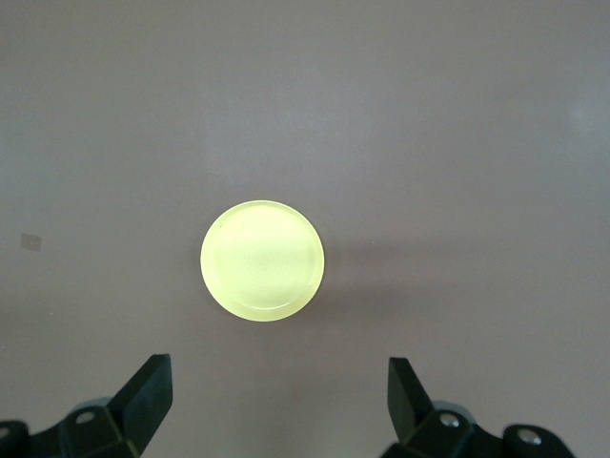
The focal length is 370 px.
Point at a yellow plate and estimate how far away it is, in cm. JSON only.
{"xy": [261, 248], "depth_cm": 56.5}
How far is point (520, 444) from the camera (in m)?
0.093
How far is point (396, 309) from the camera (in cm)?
57.8
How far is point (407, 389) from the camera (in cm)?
12.1
